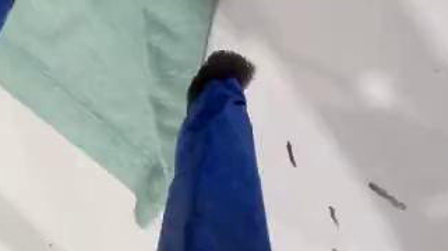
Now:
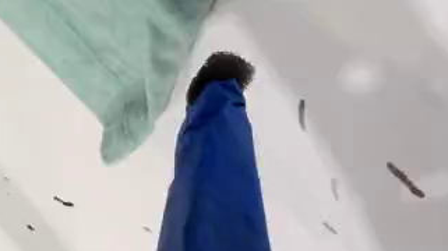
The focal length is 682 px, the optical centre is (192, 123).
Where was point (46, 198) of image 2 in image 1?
out of view
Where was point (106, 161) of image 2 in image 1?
[141, 225]
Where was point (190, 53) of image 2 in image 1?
hidden
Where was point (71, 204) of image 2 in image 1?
out of view
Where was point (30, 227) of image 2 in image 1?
out of view
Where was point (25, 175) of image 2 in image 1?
out of view
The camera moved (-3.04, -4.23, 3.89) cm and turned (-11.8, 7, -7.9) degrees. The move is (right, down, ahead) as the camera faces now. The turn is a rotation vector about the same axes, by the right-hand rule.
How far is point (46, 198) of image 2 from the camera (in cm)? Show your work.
Same point in image 1: out of view, so can't triangulate
Depth by eye ~ 34.0 cm
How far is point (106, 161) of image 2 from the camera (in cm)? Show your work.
Same point in image 1: (141, 225)
Lens distortion: small
Without the rotation = (141, 225) rotated by (11.8, -7, 7.9) degrees = (53, 71)
Shift in y = 71 - 161 = -90 px
Pixels from centre = 71 - 123 = -52 px
Depth = (focal length * move down - pixels from centre * move ahead) / shift = (682 * (-4.23) - (-52) * 3.89) / (-90) = (-2884.86 - (-202.28)) / (-90) = -2682.58 / (-90) = 29.8 cm
